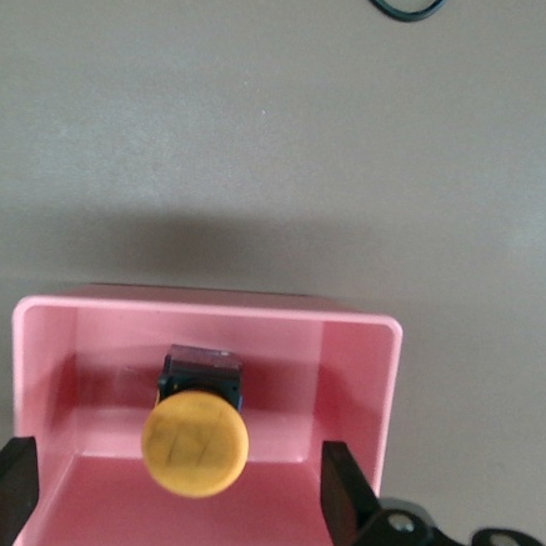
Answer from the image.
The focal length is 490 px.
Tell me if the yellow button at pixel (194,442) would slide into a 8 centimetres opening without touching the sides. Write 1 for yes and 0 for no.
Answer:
1
